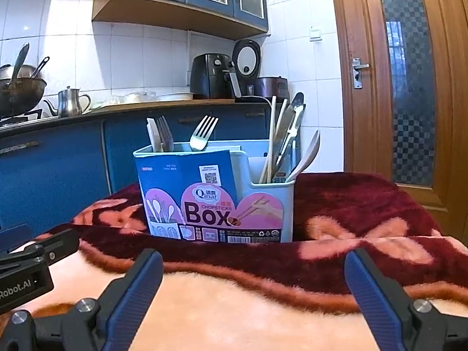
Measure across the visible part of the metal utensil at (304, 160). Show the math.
Actual size ≈ 5.6 cm
Edge pixels: (292, 180), (320, 136)
Size in the image = sqrt((320 - 292)^2 + (180 - 136)^2) = 52 px
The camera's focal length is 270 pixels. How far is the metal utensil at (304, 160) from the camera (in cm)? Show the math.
Distance = focal length * actual size / size in the image = 270 * 5.6 / 52 = 29.1 cm
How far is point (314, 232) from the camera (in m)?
0.335
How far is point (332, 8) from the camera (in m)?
1.324
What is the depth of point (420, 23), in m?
1.039
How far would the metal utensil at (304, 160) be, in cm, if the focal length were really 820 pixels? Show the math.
Distance = focal length * actual size / size in the image = 820 * 5.6 / 52 = 88.3 cm
